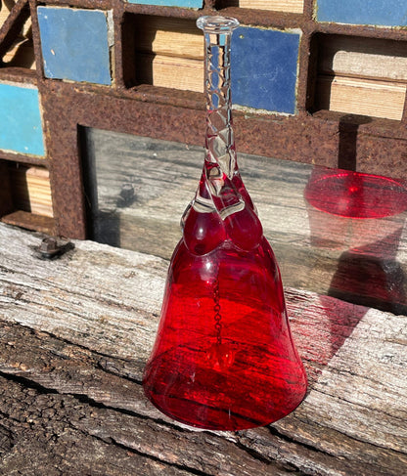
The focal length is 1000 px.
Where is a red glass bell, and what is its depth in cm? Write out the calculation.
Location: (222, 292)
Opposite edges: (216, 17), (228, 427)
Size in pixels = sqrt((228 - 216)**2 + (427 - 17)**2) = 410 px
Real size ~ 28.5 cm
Depth = focal length * real size / size in pixels = 1000 * 28.5 / 410 = 69.5 cm
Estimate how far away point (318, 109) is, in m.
0.809
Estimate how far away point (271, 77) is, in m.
0.795
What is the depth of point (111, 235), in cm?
95.2
